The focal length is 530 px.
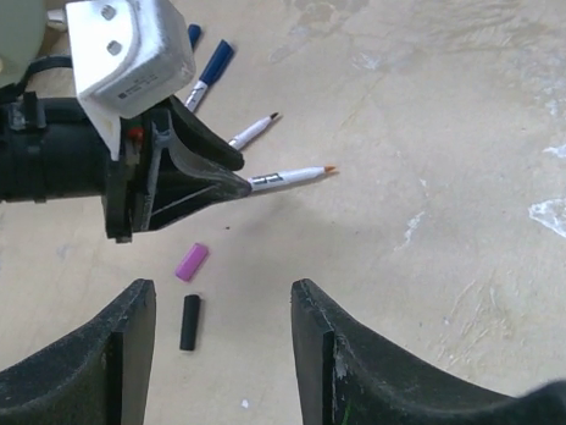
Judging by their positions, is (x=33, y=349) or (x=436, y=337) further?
(x=33, y=349)

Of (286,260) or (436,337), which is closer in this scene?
(436,337)

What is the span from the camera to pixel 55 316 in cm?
47.2

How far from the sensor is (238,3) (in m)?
0.485

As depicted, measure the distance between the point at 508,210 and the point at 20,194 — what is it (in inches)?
10.84

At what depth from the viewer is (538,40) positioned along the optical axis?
34.6 centimetres

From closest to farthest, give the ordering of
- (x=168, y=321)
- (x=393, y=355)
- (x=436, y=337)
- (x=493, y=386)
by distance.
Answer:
(x=393, y=355)
(x=493, y=386)
(x=436, y=337)
(x=168, y=321)

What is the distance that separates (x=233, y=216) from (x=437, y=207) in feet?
0.500

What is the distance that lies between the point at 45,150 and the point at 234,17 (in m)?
0.275

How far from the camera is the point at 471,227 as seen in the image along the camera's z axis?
0.327 meters

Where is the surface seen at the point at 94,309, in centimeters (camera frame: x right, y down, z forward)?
(-16.8, 8.6, 45.1)

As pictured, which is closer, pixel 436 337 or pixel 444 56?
pixel 436 337

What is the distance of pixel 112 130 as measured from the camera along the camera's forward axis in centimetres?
23.4

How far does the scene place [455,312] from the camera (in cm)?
31.6

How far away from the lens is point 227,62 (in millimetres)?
467

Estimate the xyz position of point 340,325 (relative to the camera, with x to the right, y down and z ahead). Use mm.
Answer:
(11, 23, 107)

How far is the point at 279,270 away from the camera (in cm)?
37.8

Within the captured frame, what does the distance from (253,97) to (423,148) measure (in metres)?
0.153

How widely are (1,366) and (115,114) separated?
386mm

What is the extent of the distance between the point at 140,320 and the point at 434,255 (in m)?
0.248

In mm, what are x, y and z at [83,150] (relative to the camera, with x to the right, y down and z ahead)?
(-104, -32, 267)

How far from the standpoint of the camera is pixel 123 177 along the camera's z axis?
26.5cm

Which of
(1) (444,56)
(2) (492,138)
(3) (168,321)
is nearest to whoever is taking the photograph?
(2) (492,138)
